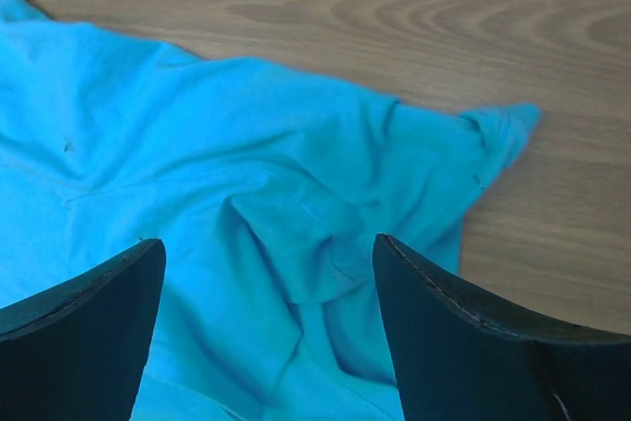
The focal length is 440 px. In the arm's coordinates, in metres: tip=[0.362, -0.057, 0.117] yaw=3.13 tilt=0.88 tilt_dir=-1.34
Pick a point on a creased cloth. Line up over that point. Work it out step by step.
Creased cloth: pixel (204, 144)
Where the gripper would land: (314, 225)
Offset right in the picture ≈ -0.061 m
Offset up in the picture ≈ 0.042 m
Picture right, in the arm's axes = (cos(yaw), sin(yaw)) = (cos(3.13), sin(3.13)) = (-1.000, 0.012)
Picture up, in the arm's axes = (-sin(yaw), cos(yaw)) = (-0.012, -1.000)
Move = offset right · picture right + offset up · picture up = -0.061 · (-1.000, 0.012) + 0.042 · (-0.012, -1.000) = (0.060, -0.043) m
New position = tip + move = (0.362, -0.057) + (0.060, -0.043) = (0.422, -0.100) m
Distance to move = √(0.060² + (-0.043)²) = 0.074 m
Already lined up (within 0.02 m)? 0.074 ≥ 0.02, so no
